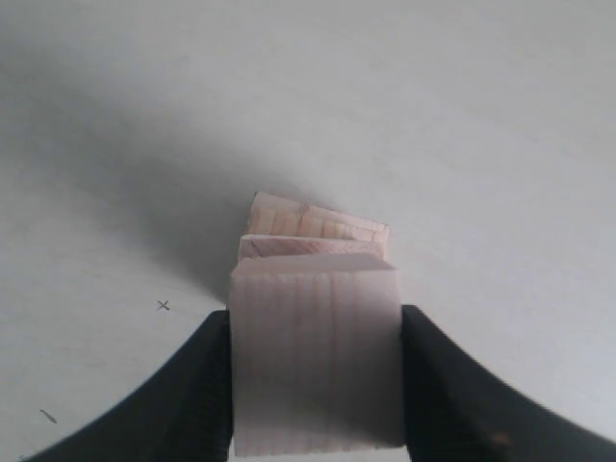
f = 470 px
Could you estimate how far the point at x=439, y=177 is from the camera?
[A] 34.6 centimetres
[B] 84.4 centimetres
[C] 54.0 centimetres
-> A
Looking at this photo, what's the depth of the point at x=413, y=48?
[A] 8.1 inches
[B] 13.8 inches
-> B
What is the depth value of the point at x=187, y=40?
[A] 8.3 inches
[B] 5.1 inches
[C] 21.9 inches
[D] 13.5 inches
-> D
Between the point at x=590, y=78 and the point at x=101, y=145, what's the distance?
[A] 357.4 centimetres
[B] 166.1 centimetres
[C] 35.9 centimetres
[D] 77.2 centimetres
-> C
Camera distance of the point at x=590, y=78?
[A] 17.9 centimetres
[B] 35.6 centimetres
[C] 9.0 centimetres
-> B
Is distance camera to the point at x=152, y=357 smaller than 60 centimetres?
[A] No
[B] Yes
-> B
